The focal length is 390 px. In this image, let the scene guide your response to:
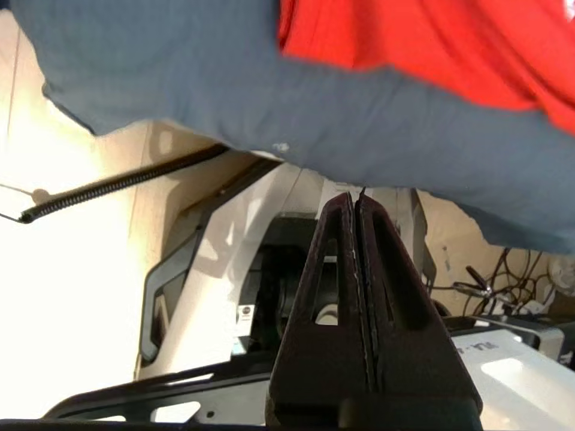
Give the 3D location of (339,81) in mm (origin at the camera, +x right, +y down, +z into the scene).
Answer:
(33, -84, 242)

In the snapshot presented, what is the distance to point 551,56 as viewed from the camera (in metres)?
0.256

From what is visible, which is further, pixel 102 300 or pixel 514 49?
pixel 102 300

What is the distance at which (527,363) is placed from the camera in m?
0.380

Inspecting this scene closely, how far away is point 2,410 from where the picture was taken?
785 millimetres

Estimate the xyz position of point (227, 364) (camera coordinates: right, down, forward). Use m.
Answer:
(-0.048, 0.120, 0.313)

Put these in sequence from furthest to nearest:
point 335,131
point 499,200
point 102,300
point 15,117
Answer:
1. point 102,300
2. point 15,117
3. point 499,200
4. point 335,131

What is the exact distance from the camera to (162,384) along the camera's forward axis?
285 millimetres

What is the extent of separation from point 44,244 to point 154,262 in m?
0.188

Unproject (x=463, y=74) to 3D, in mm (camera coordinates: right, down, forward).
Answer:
(116, -94, 249)

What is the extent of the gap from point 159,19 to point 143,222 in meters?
0.619

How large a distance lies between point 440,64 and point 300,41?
0.092 meters

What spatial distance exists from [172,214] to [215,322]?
0.874 feet

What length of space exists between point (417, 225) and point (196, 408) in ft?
1.831

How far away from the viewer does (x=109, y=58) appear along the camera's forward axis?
0.224 m

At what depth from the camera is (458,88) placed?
0.831 feet

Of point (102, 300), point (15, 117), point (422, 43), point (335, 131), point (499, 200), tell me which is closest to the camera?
point (422, 43)

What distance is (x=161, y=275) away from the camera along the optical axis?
0.592 metres

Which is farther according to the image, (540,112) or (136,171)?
(136,171)

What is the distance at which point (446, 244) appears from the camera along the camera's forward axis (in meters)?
1.100

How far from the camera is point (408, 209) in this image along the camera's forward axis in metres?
0.713

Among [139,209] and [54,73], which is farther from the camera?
[139,209]

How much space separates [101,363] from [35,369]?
0.113m
